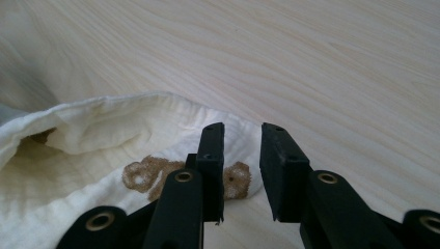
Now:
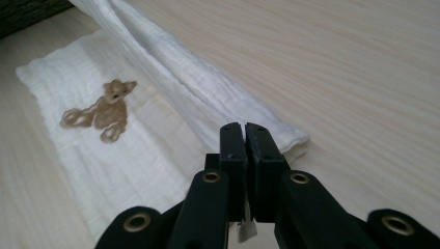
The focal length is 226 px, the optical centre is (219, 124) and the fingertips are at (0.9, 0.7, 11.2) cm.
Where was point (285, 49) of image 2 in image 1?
[225, 58]
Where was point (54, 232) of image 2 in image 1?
out of view
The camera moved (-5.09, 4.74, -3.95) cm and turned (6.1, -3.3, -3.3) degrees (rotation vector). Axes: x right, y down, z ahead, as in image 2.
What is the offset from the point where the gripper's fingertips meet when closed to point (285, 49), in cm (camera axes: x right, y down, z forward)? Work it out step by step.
In image 1: (225, 58)
Lens distortion: small
With the camera's turn undone = (225, 58) rotated by (-6.1, 3.3, 3.3) degrees = (241, 84)
Shift in x = 241 - 285 = -44 px
Pixels from centre = 241 - 219 = 22 px
Depth = (focal length · move right - pixels from centre · move ahead) / shift = (226 · (-5.09) - 22 · (-3.95)) / (-44) = (-1150.34 - (-86.9)) / (-44) = -1063.44 / (-44) = 24.2 cm
Right of the camera = (x - centre x) · depth / focal length = (285 - 219) · 24.2 / 226 = 7.1 cm
Down from the camera = (y - centre y) · depth / focal length = (49 - 124) · 24.2 / 226 = -8.0 cm
Offset = (right, down, depth) - fingertips = (7.1, -8.0, 24.2) - (0.9, 0.7, 11.2) = (6.2, -8.7, 13.0) cm
Would the fingertips close on that exact spot? no
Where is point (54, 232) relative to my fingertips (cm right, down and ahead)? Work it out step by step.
In image 1: out of view, so can't triangulate
Estimated depth ≈ 16.1 cm
Right of the camera ≈ -11.9 cm
Down from the camera ≈ 7.8 cm
Offset = (right, down, depth) - fingertips = (-11.9, 7.8, 16.1) - (0.9, 0.7, 11.2) = (-12.8, 7.1, 4.9) cm
Would the fingertips close on that exact spot? no
